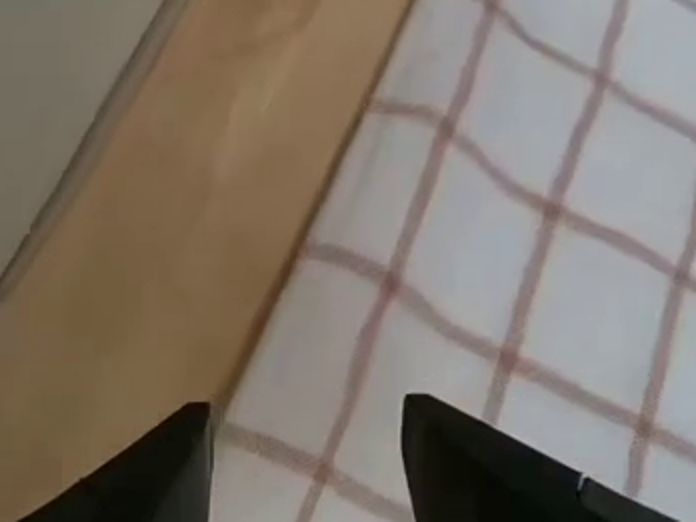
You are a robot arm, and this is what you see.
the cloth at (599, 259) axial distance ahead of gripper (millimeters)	138
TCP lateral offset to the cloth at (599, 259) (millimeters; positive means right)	117
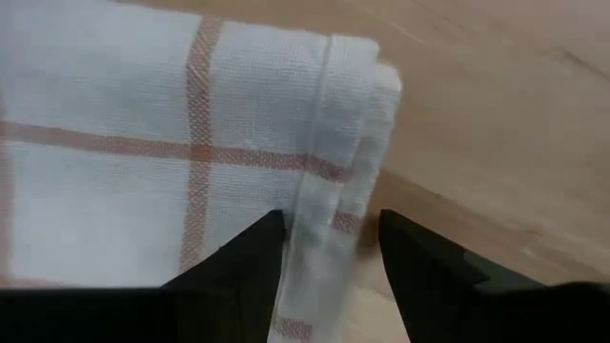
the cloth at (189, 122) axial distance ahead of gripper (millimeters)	8
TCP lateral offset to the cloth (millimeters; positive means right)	-50
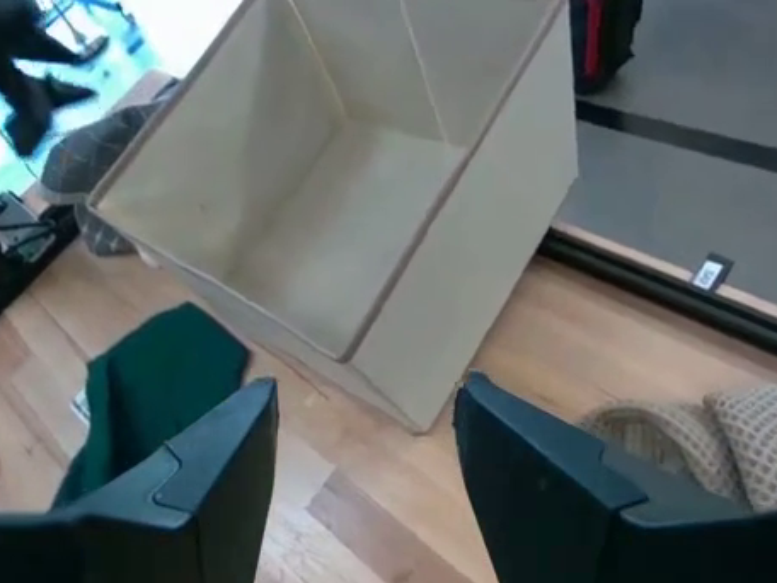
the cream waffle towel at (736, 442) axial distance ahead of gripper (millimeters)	209
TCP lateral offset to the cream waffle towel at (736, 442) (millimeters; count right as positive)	262
